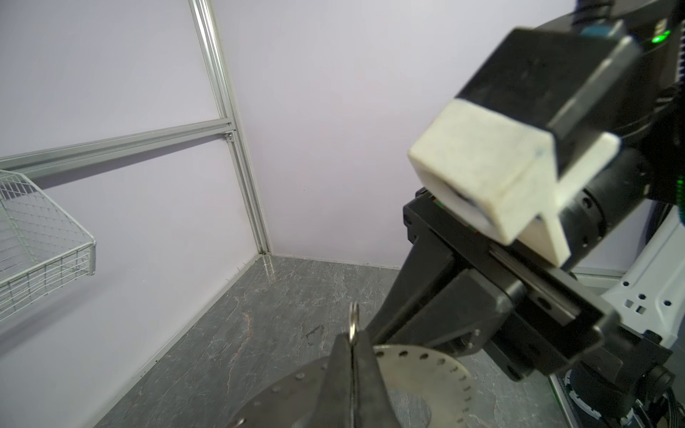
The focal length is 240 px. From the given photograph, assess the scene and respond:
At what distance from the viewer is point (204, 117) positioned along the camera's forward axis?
2.042 ft

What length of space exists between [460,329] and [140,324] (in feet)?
2.10

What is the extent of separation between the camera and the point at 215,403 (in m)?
0.41

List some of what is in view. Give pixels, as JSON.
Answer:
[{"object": "key ring", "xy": [354, 323]}]

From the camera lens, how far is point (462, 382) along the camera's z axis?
0.10m

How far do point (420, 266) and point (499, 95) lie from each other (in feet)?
0.28

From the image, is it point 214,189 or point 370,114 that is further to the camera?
point 214,189

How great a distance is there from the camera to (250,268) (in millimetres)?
748

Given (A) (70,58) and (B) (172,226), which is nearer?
(A) (70,58)

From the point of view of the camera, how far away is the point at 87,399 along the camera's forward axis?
16.39 inches

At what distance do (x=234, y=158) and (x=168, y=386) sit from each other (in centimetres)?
53.0

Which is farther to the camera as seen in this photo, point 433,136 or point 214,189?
point 214,189

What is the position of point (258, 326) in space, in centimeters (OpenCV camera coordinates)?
(-19.8, 24.6, 54.7)

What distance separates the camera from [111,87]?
0.43 m

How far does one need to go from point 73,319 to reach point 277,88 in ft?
1.94

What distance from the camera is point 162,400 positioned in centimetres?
42.2

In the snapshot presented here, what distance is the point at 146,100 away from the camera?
492mm

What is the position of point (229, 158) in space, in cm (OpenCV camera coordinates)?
(-34.4, -14.7, 71.3)
